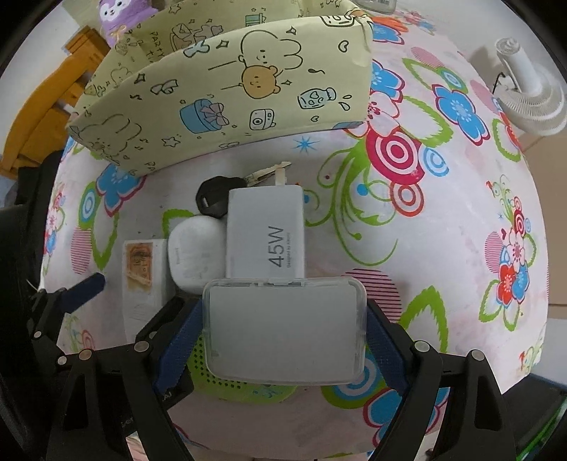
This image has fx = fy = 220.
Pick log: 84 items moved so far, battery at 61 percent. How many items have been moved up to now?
84 items
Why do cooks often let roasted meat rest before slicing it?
Resting helps the meat hold on to more of its juices when it is cut.
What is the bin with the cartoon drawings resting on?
The bin is on the table with the colourful floral pattern.
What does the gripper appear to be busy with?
It seems to be picking up or moving one of the small items gathered on the table.
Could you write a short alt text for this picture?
A black gripper holds a pale rounded rectangular object above a cluttered, flower-patterned table.
I'd like the distance from the camera to the key at pixel (212, 198).
about 15.4 cm
Depth estimate for the point at pixel (196, 255), please.
about 13.4 cm
